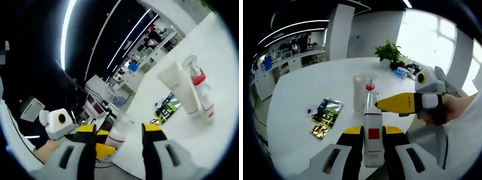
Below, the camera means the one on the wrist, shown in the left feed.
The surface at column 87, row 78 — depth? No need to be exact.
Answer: 471 cm
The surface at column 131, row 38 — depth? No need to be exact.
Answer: 480 cm
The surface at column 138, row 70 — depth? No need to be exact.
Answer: 276 cm
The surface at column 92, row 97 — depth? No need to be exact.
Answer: 66 cm
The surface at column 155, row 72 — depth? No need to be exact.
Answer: 77 cm
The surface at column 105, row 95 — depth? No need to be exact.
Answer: 470 cm
